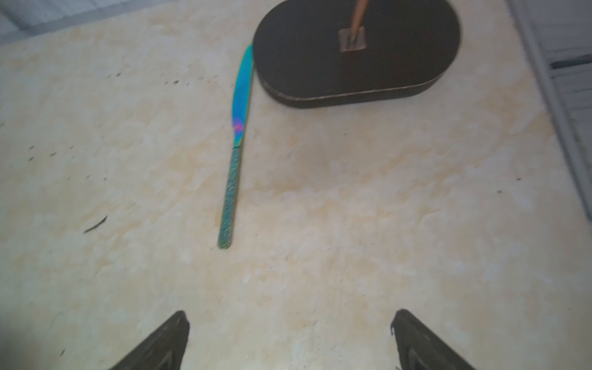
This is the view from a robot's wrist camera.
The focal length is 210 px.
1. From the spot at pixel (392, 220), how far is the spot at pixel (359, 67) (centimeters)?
Straight-line distance, the spot at pixel (392, 220) to the spot at pixel (359, 67): 14.9 centimeters.
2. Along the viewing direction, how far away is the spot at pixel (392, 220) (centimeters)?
In this image, the depth of the spot at pixel (392, 220) is roughly 20.8 centimeters.
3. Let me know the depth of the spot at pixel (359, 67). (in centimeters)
The camera sees the spot at pixel (359, 67) at a depth of 21.2 centimeters.
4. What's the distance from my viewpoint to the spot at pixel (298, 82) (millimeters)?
Seen from the camera, the spot at pixel (298, 82) lies at a depth of 217 millimeters.
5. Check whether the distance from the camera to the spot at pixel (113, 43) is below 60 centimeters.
yes
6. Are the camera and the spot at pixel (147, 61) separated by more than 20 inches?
no
